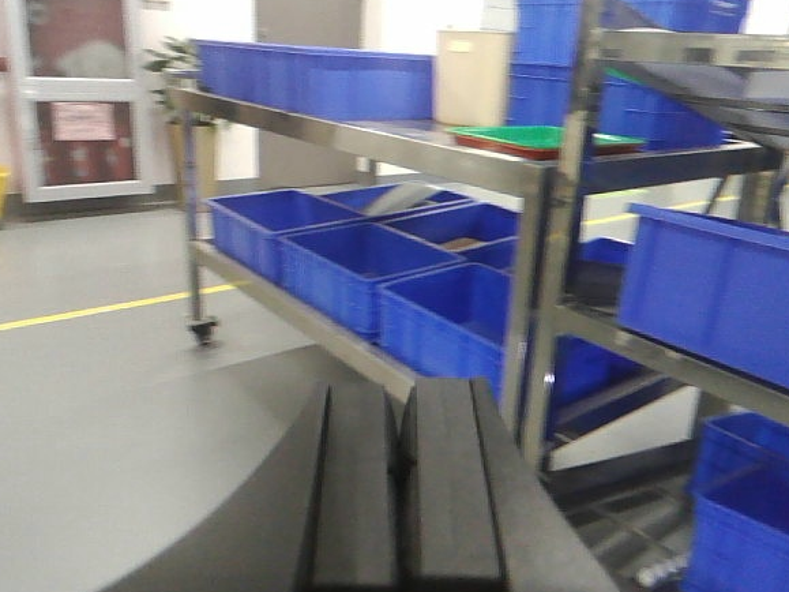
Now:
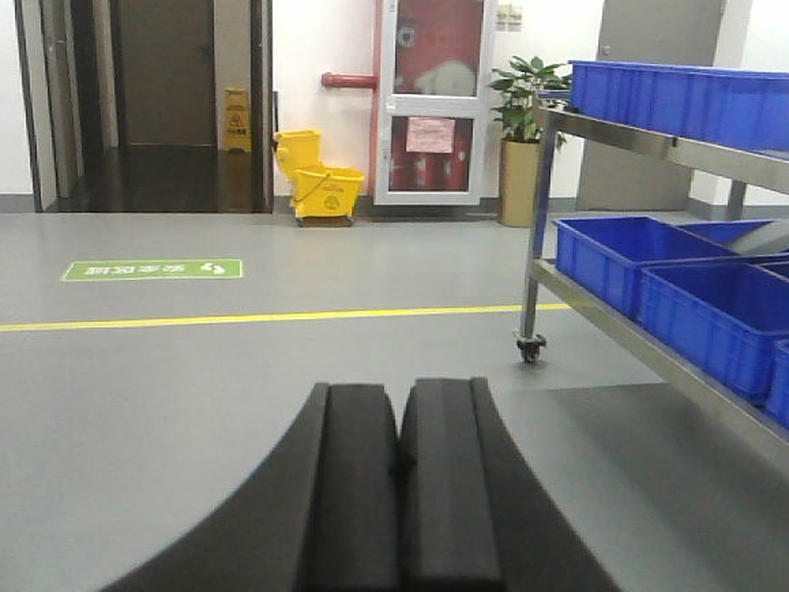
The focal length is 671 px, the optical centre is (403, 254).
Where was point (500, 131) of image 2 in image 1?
[164, 114]
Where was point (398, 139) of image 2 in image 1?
[45, 128]
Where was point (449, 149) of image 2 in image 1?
[108, 135]
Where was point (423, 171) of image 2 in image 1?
[81, 161]
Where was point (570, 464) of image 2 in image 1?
[239, 433]
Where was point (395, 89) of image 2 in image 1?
[32, 71]
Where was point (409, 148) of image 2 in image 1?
[60, 136]
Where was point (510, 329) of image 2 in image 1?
[182, 314]
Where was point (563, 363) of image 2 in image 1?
[236, 339]
